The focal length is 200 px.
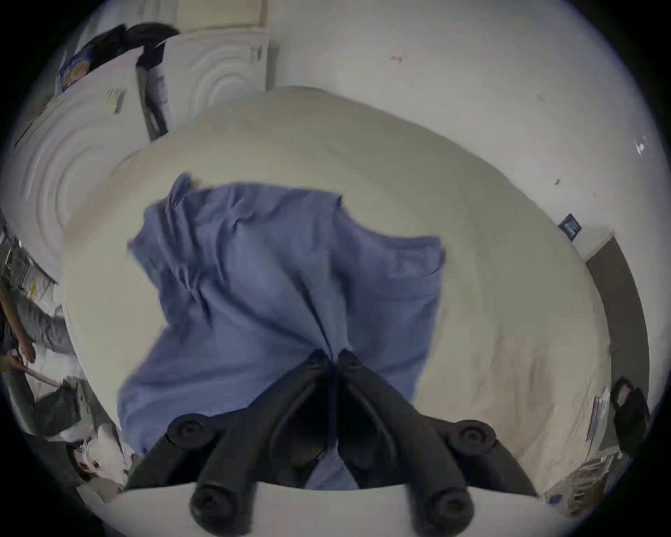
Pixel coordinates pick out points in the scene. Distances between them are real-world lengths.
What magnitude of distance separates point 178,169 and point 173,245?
200 millimetres

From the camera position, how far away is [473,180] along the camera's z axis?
445 mm

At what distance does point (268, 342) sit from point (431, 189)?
1.250 feet

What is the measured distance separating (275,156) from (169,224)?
212 mm

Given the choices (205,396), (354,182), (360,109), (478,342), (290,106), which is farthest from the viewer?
(360,109)

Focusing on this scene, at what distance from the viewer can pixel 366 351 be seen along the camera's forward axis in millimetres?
178

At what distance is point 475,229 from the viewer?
0.31m

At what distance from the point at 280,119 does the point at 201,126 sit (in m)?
0.23

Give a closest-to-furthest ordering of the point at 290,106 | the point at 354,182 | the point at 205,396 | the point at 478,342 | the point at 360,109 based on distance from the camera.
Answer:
the point at 205,396, the point at 478,342, the point at 354,182, the point at 290,106, the point at 360,109

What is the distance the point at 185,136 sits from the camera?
330 millimetres

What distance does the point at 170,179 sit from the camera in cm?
24.8

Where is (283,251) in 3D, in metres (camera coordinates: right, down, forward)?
(-0.058, -0.019, 0.214)

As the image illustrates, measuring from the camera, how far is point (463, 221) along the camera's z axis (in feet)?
1.03

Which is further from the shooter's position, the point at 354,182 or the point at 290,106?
the point at 290,106

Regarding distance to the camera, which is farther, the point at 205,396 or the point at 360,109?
the point at 360,109

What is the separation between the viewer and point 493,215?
365mm

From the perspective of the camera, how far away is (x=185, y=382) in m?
0.14

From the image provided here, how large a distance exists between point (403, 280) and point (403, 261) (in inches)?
0.96

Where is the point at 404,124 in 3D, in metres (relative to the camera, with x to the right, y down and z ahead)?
(0.267, -0.562, 0.607)

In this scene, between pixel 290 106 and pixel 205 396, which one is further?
pixel 290 106

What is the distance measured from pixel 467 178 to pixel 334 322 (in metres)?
0.54

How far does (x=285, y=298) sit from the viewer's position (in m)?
0.18

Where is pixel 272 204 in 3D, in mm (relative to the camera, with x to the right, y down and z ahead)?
(-82, -84, 241)
